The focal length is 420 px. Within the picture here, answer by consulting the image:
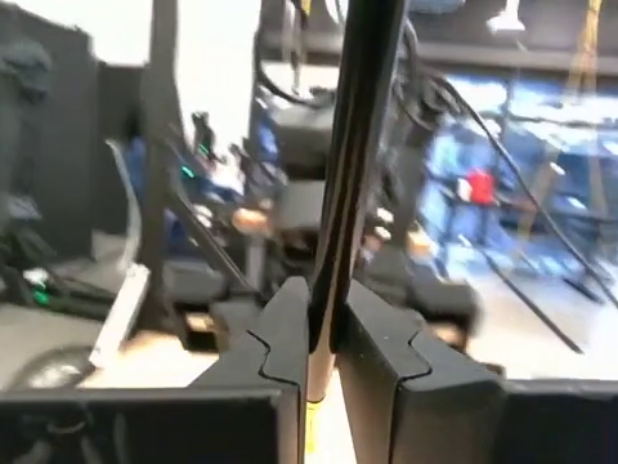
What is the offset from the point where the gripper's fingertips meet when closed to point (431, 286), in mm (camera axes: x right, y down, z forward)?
(64, 14, 134)

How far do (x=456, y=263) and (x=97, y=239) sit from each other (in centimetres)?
319.3

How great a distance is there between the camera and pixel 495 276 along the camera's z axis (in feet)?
13.164

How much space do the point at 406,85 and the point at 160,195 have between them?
14.51 inches

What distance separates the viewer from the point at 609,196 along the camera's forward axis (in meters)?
4.057

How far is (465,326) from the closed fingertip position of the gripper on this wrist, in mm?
157

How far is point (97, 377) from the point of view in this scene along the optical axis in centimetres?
51.8

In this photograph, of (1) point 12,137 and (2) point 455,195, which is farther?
(2) point 455,195

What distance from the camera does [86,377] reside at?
51.5cm

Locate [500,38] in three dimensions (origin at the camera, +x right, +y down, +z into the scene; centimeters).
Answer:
(178.0, -180.9, 396.2)

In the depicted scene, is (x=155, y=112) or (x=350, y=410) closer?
(x=350, y=410)

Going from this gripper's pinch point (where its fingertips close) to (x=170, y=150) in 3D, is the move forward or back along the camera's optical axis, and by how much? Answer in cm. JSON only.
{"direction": "forward", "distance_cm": 48.7}

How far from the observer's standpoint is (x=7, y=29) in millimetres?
2313

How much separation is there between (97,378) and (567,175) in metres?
4.517

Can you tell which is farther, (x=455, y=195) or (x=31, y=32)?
(x=455, y=195)

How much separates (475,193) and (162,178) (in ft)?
12.126

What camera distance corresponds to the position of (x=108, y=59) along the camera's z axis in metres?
3.144

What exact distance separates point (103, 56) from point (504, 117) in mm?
3555

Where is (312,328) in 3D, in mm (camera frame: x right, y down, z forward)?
(1, 20, 89)

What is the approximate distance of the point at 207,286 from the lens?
0.259 meters

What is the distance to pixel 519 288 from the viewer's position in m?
3.953

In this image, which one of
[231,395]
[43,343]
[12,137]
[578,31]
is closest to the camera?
[231,395]

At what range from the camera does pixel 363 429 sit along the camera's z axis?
0.255ft

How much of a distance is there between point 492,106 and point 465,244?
1.343m

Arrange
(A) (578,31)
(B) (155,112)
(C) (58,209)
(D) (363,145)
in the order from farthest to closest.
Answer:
1. (A) (578,31)
2. (C) (58,209)
3. (B) (155,112)
4. (D) (363,145)

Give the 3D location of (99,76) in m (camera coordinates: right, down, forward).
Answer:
(-1.581, -1.172, 3.078)

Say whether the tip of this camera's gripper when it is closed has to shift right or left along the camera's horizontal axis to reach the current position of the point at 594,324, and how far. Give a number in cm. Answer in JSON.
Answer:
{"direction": "right", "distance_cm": 217.4}
